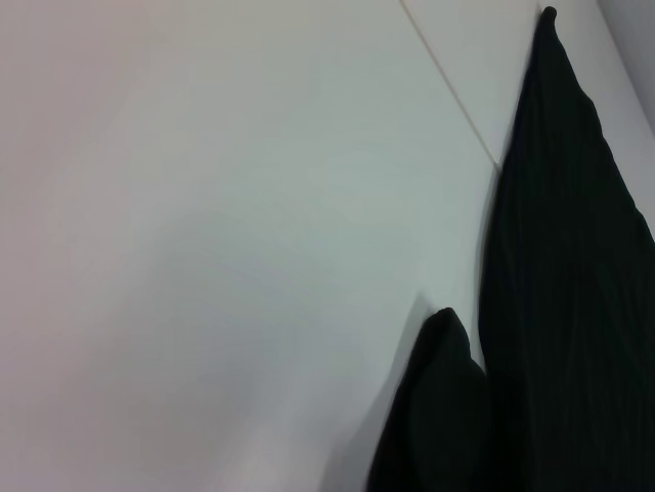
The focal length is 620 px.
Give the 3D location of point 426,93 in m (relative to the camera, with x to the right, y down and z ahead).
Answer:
(0.055, -0.081, 0.323)

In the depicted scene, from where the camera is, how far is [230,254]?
0.181 m

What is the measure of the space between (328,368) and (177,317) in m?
0.062

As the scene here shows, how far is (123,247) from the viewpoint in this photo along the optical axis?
0.502 ft

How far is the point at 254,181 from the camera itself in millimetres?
198

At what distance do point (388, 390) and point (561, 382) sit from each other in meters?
0.172

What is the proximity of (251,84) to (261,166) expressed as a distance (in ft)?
0.097

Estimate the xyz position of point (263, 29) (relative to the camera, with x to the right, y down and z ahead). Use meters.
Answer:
(-0.020, -0.079, 0.224)

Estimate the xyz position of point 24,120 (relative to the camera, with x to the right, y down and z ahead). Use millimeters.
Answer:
(-66, -29, 141)

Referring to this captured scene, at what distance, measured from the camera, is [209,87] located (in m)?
0.193

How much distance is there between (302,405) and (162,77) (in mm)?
105

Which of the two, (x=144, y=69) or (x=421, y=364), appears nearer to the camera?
(x=144, y=69)

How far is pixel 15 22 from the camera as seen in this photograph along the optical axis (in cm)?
14.6

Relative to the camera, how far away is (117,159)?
0.519 ft

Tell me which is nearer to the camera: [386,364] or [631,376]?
[386,364]

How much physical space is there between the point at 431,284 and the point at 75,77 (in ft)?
0.565

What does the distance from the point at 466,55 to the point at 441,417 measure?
0.761 ft

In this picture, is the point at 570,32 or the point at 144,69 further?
the point at 570,32

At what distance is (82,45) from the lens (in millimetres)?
159

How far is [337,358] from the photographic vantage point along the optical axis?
20.9 cm

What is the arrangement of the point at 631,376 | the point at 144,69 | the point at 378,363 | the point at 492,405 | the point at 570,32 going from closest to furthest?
1. the point at 144,69
2. the point at 378,363
3. the point at 492,405
4. the point at 631,376
5. the point at 570,32

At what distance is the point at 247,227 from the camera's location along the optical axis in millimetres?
190

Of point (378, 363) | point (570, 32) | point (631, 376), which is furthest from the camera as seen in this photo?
point (570, 32)
